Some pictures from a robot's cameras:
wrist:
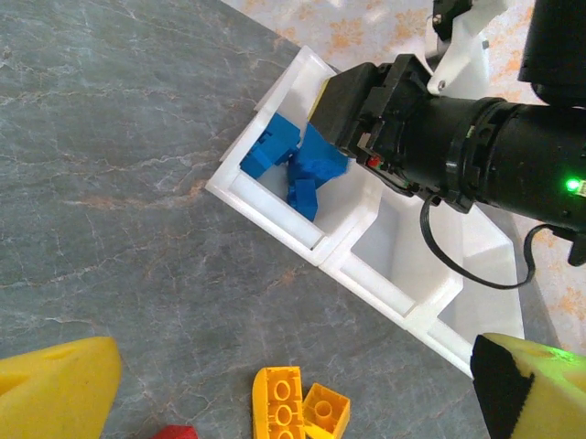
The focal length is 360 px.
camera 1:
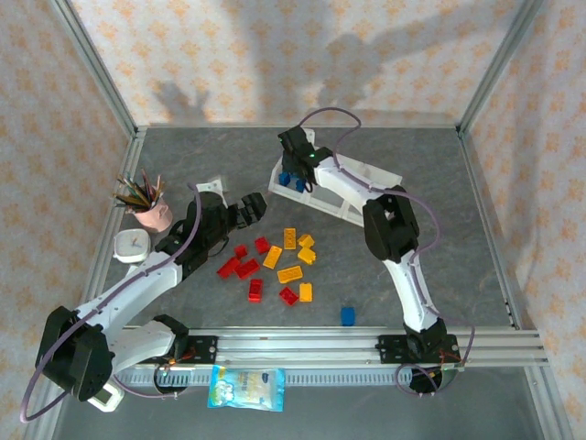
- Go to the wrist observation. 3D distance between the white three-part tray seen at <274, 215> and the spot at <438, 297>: 18.0 centimeters
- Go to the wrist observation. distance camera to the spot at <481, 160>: 18.6 centimeters
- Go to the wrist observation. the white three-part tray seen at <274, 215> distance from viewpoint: 30.2 centimeters
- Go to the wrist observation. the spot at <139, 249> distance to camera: 26.1 centimeters
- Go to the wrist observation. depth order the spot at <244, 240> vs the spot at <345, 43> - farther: The spot at <345, 43>
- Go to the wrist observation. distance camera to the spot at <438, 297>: 34.5 centimeters
